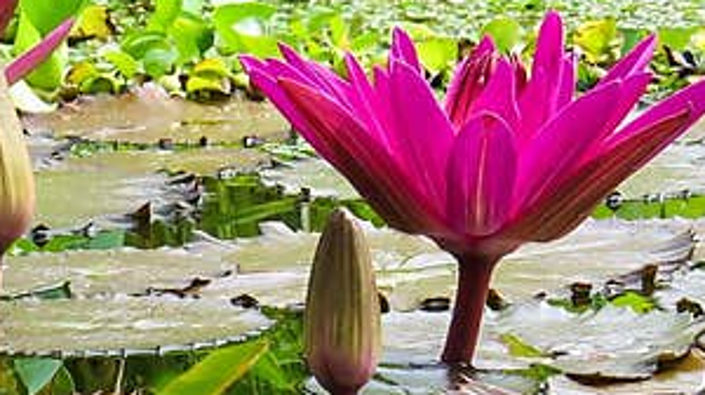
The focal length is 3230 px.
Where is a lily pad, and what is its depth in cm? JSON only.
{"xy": [438, 271], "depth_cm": 110.2}
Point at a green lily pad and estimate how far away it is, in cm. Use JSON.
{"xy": [104, 271], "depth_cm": 109.2}
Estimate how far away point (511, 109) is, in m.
0.823
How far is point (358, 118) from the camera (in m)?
0.824
